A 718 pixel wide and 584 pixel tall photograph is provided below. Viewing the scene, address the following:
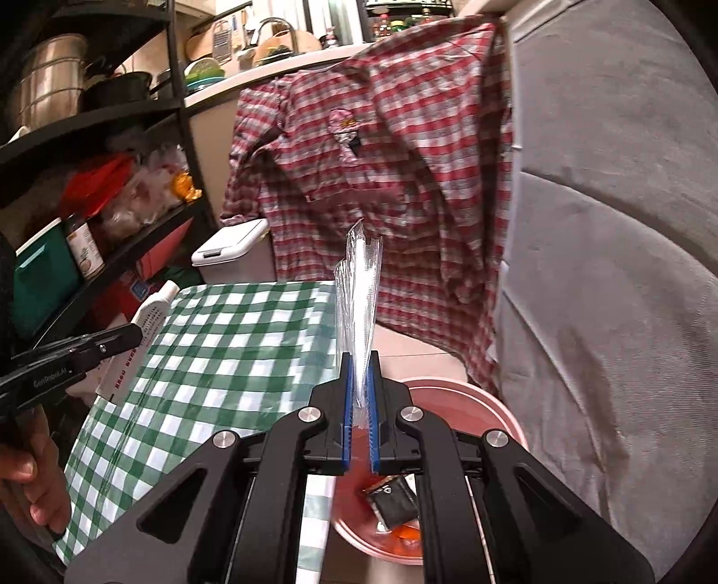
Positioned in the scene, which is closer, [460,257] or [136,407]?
[136,407]

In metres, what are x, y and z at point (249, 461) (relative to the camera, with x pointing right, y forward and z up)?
(-0.031, 0.063, -0.047)

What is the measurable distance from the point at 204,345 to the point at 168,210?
603 mm

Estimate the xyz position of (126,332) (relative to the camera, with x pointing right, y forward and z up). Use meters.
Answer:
(-0.171, 0.148, -0.028)

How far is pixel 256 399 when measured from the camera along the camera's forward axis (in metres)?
0.322

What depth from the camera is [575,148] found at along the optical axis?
0.180m

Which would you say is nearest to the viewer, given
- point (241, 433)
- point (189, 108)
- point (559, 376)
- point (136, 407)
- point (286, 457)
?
point (286, 457)

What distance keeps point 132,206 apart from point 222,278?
362mm

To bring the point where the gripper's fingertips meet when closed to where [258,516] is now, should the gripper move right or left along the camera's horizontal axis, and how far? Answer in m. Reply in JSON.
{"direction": "left", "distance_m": 0.022}

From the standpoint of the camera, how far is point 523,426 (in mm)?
309

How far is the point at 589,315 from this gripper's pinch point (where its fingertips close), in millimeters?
228

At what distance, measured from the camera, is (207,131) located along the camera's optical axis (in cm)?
67.5

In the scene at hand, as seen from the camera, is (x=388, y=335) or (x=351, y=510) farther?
(x=388, y=335)

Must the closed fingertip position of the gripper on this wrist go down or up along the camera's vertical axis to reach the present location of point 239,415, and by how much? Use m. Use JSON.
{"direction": "down", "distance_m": 0.117}

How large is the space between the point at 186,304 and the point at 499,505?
0.641 metres

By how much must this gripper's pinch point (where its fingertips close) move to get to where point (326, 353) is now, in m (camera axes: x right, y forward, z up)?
(-0.046, 0.247, -0.045)

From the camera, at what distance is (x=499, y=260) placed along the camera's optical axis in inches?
17.08

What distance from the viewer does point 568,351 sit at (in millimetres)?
230

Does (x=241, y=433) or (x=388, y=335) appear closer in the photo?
(x=241, y=433)

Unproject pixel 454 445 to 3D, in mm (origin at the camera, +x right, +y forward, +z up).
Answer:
(26, 65, -42)

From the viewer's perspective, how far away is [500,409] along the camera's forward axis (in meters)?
0.297

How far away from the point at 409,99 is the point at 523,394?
523mm

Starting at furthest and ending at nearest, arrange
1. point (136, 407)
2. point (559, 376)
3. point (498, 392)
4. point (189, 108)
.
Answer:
1. point (189, 108)
2. point (498, 392)
3. point (136, 407)
4. point (559, 376)

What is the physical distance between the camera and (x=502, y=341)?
40.9 centimetres

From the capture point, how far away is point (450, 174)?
400mm

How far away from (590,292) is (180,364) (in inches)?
22.24

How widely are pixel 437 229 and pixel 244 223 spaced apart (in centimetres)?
61.2
